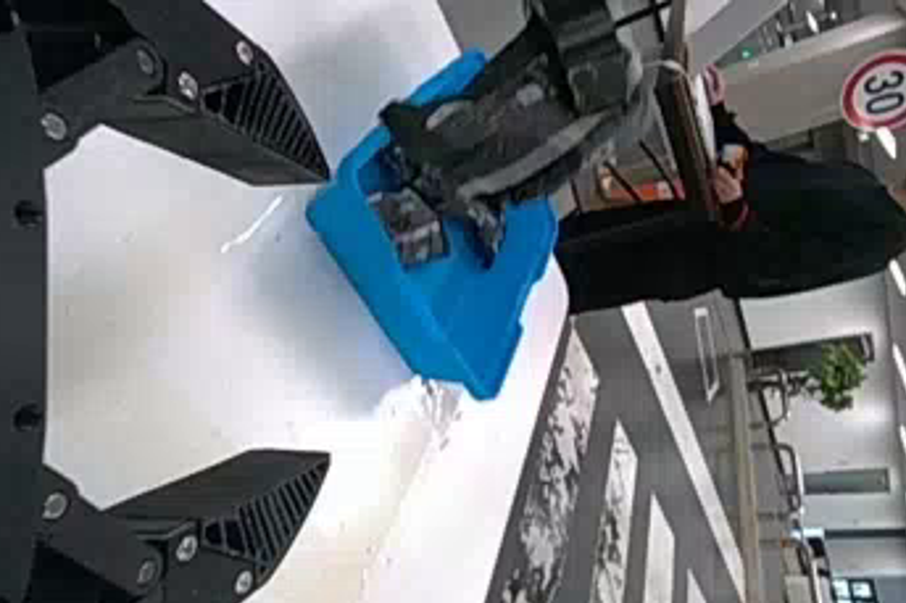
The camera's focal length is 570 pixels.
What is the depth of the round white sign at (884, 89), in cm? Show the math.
Physical size ≈ 39.8 cm
Endpoints: (884, 51), (884, 127)
Size in pixels = 127 - 51 = 76 px
Distance from the camera = focal length * physical size / size in pixels = 570 * 39.8 / 76 = 298.5 cm
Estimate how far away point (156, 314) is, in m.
0.328
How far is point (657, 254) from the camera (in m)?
1.497
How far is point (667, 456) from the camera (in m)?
4.330
